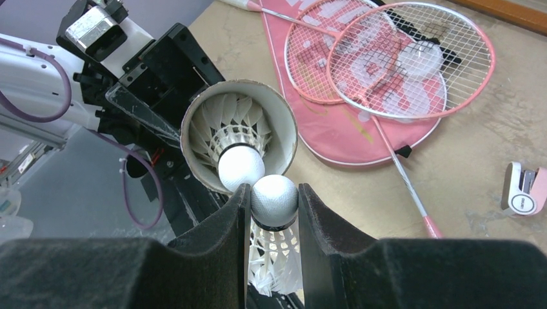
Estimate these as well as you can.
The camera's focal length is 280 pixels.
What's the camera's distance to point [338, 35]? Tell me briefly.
I'd estimate 0.491 m.
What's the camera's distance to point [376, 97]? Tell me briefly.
I'd estimate 0.439 m.
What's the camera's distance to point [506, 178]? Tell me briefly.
I'd estimate 0.342 m.
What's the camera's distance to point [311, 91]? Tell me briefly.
I'd estimate 0.497 m.
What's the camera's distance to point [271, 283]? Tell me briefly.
I'd estimate 0.173 m.
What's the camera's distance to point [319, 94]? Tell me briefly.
I'd estimate 0.487 m.
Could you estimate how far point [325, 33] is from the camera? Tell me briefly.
It's roughly 0.523 m from the lens.
